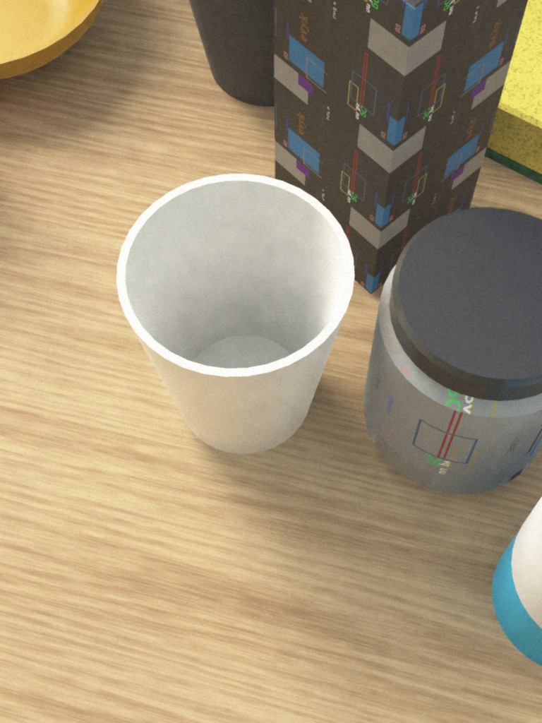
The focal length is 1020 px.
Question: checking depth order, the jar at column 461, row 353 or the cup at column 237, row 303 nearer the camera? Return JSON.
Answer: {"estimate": "jar"}

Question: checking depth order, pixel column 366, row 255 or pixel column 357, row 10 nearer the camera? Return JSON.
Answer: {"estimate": "pixel column 357, row 10"}

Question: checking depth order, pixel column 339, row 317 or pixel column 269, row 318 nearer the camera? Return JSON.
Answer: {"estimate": "pixel column 339, row 317"}

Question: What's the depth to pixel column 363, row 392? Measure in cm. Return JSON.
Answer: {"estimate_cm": 45.7}

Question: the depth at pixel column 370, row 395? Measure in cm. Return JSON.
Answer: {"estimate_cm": 41.8}

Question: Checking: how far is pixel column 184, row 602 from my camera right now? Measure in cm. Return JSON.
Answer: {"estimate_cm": 41.5}

